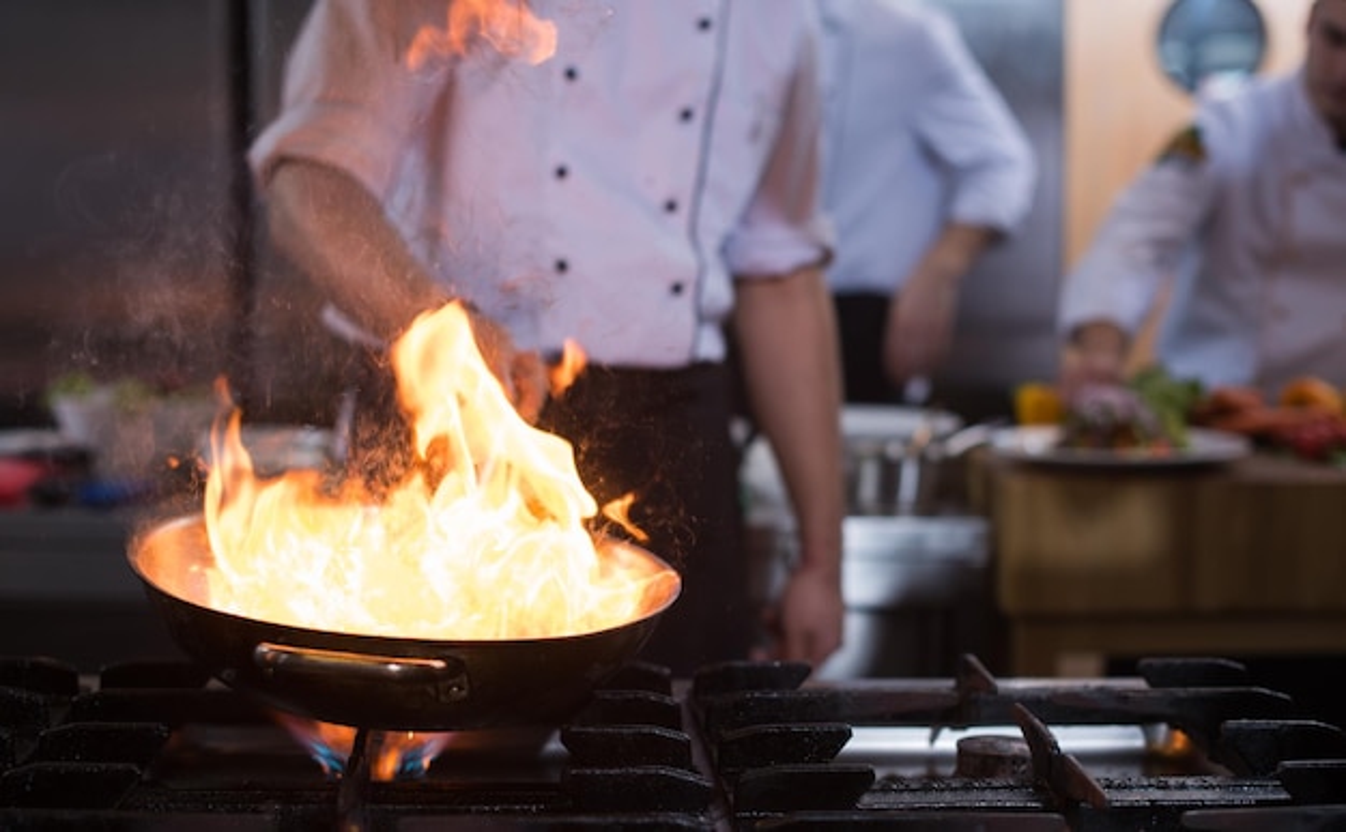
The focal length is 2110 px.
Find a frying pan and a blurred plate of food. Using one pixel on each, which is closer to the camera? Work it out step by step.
Frying pan: pixel (383, 658), depth: about 127.3 cm
Blurred plate of food: pixel (1117, 424), depth: about 250.9 cm
Depths: 127.3 < 250.9
Closer to the camera: frying pan
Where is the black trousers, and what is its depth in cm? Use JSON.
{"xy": [669, 493], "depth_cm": 170.1}
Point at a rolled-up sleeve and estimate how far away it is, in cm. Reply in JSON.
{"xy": [788, 188], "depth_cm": 187.5}
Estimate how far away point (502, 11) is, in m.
1.645
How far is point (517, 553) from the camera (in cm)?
145.8
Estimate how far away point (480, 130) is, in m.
1.708
